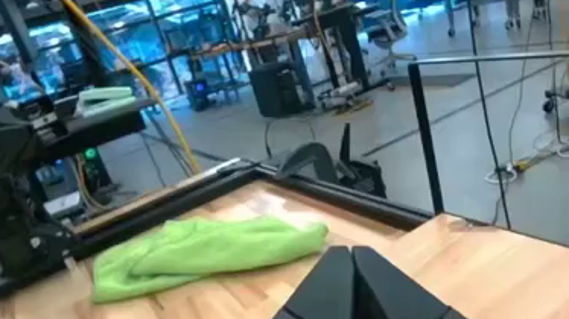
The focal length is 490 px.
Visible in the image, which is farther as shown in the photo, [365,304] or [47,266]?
[47,266]

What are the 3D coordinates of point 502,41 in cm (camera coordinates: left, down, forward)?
(-184.2, -99.0, 406.4)

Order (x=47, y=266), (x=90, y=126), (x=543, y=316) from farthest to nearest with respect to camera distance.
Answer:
(x=90, y=126), (x=47, y=266), (x=543, y=316)

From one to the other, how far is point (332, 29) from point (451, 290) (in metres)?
4.277

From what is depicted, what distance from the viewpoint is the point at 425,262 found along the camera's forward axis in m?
0.353

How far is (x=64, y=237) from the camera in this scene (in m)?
0.723

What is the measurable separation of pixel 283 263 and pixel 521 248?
252 millimetres

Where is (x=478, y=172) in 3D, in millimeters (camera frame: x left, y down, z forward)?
(-1050, 71, 2593)

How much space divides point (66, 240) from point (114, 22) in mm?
4456

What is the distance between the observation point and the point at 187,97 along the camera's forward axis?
16.294ft

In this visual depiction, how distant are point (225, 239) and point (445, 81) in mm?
4019

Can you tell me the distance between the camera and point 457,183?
8.364 feet

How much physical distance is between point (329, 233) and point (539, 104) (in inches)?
126.51

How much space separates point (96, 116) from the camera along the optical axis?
3.594ft

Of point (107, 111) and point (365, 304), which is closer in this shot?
point (365, 304)

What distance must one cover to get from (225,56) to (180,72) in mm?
473

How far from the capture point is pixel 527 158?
255.6cm

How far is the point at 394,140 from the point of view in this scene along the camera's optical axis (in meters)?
3.242

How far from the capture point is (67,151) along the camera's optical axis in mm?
1047

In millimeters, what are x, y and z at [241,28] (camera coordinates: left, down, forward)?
(399, -1236, 4718)

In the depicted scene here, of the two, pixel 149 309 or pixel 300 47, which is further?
pixel 300 47

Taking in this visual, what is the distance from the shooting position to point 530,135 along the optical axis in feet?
9.378

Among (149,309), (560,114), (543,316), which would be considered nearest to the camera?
(543,316)
